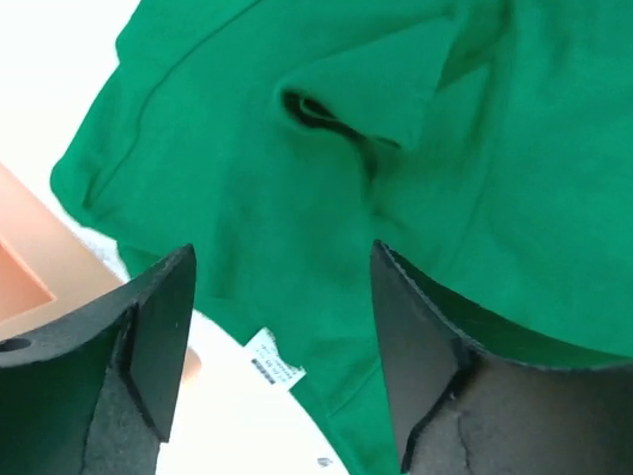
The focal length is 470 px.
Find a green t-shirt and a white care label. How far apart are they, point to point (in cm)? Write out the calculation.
Green t-shirt: at (428, 80), depth: about 17.0 cm
White care label: at (278, 374), depth: about 24.4 cm
Gap across the image: about 14.5 cm
Depth gap = 24.4 - 17.0 = 7.4 cm
Total distance = sqrt(gap across the image^2 + depth gap^2) = sqrt(14.5^2 + 7.4^2) = 16.3 cm
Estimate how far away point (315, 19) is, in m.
0.187
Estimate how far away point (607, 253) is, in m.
0.157
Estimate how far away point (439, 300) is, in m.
0.097
